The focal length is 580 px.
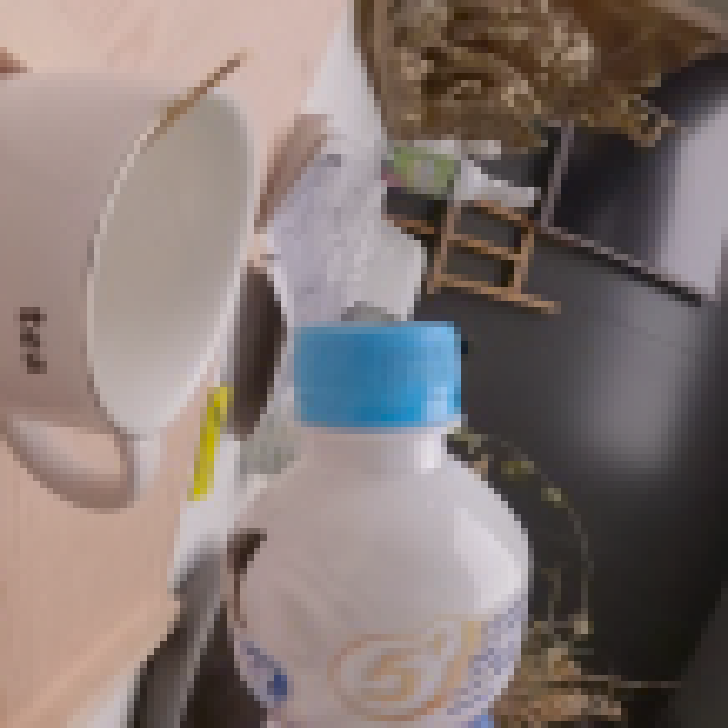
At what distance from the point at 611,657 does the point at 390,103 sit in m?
2.796

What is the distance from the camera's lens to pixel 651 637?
2.469 m

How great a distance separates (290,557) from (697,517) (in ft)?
9.662

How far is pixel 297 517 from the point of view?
0.088 meters

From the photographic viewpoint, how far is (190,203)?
0.160 m

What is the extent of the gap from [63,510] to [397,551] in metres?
0.216

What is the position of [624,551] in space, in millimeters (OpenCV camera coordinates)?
(1246, 836, 2477)

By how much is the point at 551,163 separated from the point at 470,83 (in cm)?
197.0

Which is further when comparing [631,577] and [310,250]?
[631,577]

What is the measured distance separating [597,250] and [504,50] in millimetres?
1967

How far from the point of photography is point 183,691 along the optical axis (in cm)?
35.7

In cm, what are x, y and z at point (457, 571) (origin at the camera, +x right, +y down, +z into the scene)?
(1.4, 3.1, 8.3)

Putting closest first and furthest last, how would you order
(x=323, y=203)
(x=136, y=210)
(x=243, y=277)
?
(x=136, y=210), (x=243, y=277), (x=323, y=203)

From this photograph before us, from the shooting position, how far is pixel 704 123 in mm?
2338

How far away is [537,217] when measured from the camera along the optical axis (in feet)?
7.884

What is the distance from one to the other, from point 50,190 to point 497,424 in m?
2.512

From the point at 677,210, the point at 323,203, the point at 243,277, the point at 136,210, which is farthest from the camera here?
the point at 677,210

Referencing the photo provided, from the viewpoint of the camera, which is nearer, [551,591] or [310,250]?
[310,250]

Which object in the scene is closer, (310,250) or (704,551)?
(310,250)

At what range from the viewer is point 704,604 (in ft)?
8.018

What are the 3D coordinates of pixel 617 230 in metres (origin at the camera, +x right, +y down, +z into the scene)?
(1.093, -0.646, 2.378)

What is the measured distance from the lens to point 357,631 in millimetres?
79

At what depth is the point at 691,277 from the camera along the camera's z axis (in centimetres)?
236.5
